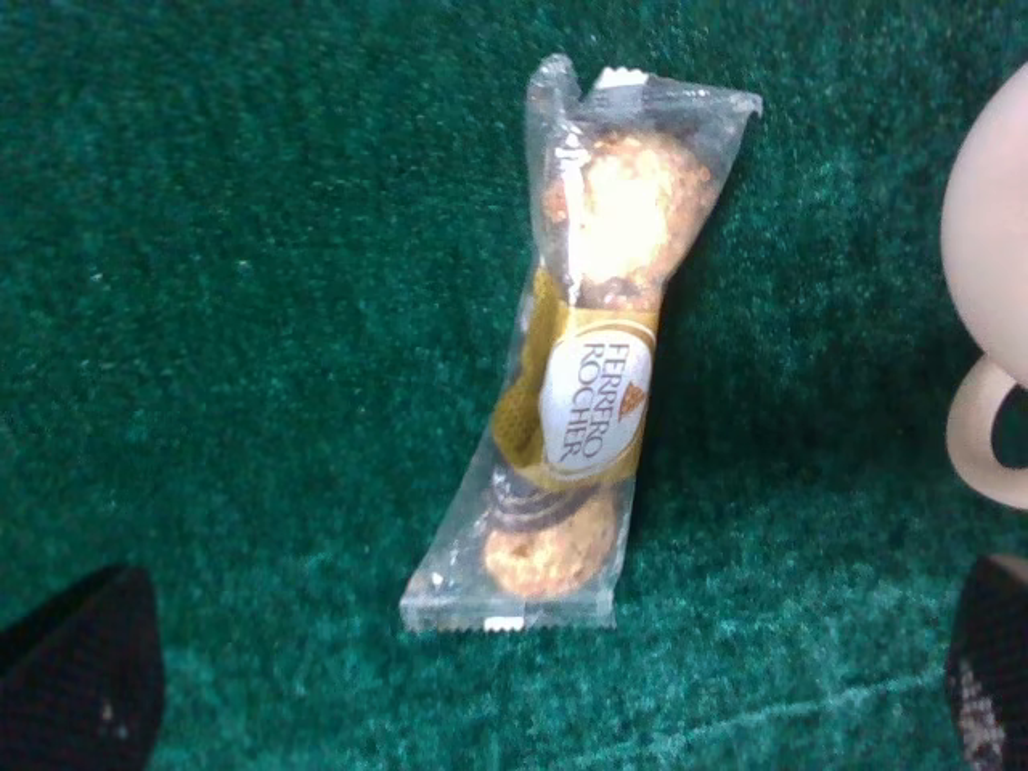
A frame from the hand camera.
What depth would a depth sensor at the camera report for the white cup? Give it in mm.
199 mm
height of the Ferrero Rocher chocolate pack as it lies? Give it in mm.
42 mm
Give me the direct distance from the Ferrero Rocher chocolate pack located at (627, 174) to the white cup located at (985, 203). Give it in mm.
72 mm
